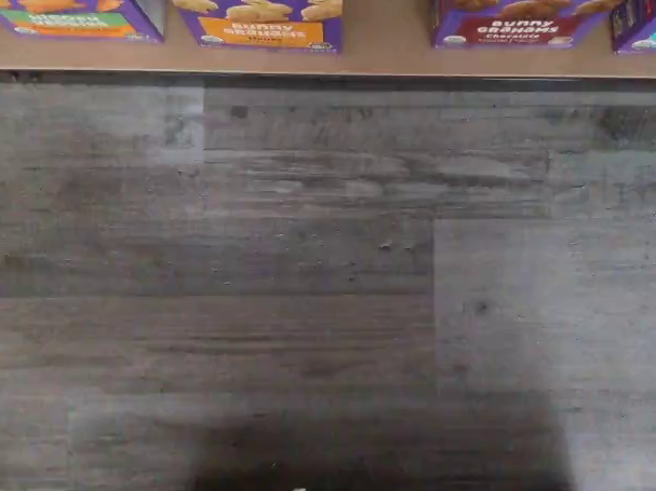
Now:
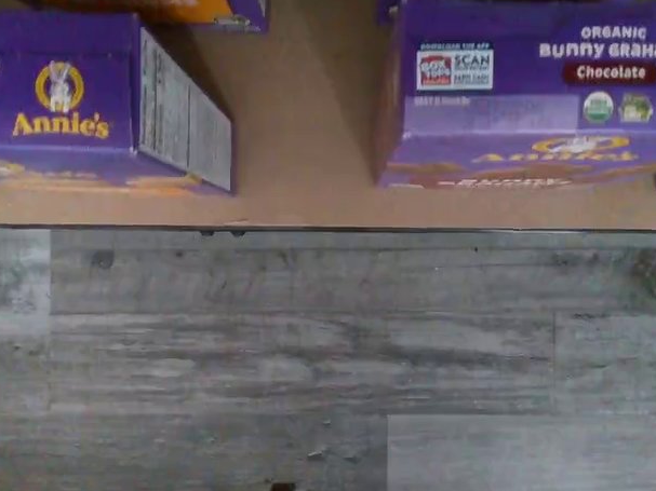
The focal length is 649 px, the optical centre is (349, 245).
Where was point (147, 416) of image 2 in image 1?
[270, 219]
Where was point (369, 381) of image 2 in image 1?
[421, 197]
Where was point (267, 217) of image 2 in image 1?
[361, 68]
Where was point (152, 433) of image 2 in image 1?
[273, 231]
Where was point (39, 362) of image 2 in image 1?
[195, 182]
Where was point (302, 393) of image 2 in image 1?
[375, 205]
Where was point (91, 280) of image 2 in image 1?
[231, 126]
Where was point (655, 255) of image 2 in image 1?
[615, 111]
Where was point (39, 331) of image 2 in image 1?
[195, 161]
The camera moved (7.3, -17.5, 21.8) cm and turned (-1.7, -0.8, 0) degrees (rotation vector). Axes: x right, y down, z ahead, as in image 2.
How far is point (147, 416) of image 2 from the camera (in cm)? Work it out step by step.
Match in image 1: (270, 219)
Lens distortion: small
With the camera's turn undone = (270, 219) rotated by (1.7, 0.8, 0) degrees = (279, 200)
Shift in y = 200 - 416 = -216 px
Pixels from centre = 200 - 245 = -45 px
Depth = (focal length * move down - pixels from centre * move ahead) / shift = (649 * (-17.5) - (-45) * 21.8) / (-216) = (-11357.5 - (-981)) / (-216) = -10376.5 / (-216) = 48.0 cm
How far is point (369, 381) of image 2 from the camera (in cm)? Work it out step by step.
Match in image 1: (421, 197)
Lens distortion: small
With the camera's turn undone = (421, 197) rotated by (1.7, 0.8, 0) degrees = (430, 177)
Shift in y = 177 - 381 = -204 px
Pixels from centre = 177 - 245 = -68 px
Depth = (focal length * move down - pixels from centre * move ahead) / shift = (649 * (-17.5) - (-68) * 21.8) / (-204) = (-11357.5 - (-1482.4)) / (-204) = -9875.1 / (-204) = 48.4 cm
